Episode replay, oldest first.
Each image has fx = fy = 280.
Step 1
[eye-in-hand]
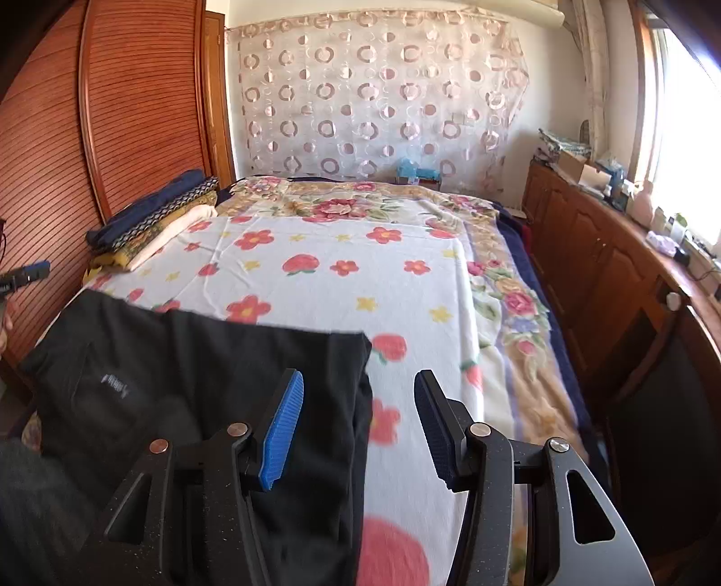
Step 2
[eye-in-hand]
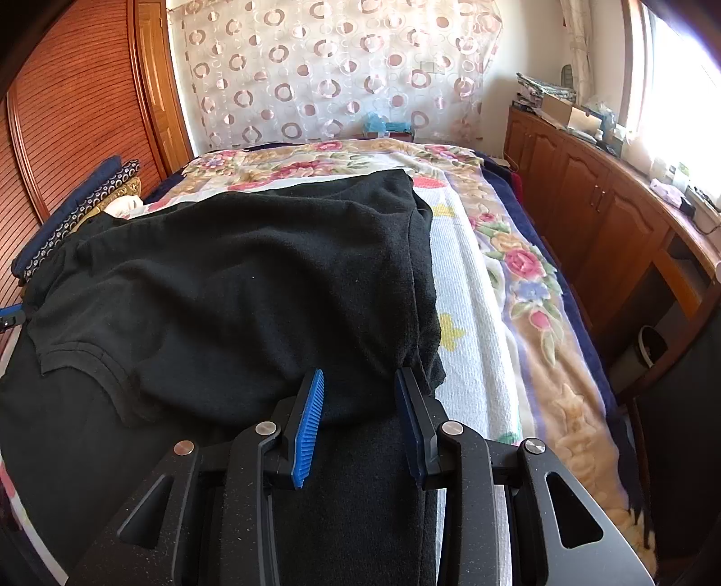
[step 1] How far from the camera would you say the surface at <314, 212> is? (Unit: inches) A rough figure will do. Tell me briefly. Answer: 43in.
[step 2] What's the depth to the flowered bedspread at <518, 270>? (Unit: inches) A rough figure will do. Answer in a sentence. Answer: That's 22in.
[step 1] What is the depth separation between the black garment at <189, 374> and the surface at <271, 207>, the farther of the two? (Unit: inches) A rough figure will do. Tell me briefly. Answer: 36in.
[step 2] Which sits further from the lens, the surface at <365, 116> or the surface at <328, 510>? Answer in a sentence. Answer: The surface at <365, 116> is the farther one.
